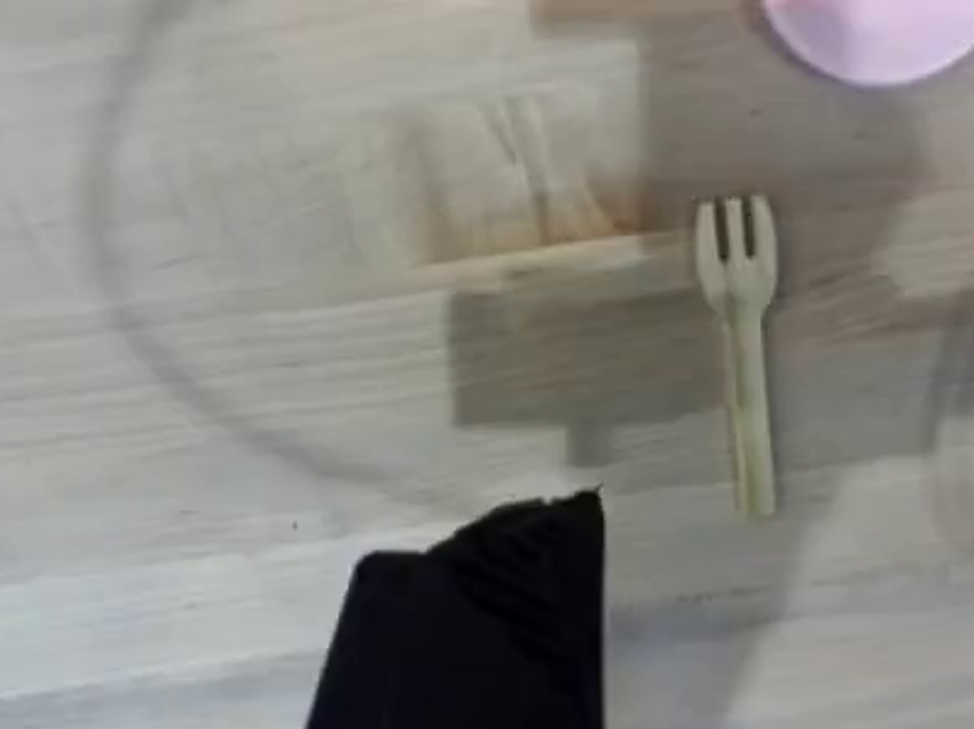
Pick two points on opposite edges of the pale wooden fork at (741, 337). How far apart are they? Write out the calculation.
Physical size ≈ 11.2 cm
Edges: (730, 196), (757, 517)
Size in pixels = √((757 − 730)² + (517 − 196)²) = 322 px
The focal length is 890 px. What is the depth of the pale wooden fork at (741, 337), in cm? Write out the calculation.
Depth = focal length × physical size / size in pixels = 890 × 11.2 / 322 = 31.0 cm
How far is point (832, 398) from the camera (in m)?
0.308
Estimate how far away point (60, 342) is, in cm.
28.2
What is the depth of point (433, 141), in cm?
26.7
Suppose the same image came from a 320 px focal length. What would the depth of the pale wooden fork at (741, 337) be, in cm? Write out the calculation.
Depth = focal length × physical size / size in pixels = 320 × 11.2 / 322 = 11.1 cm
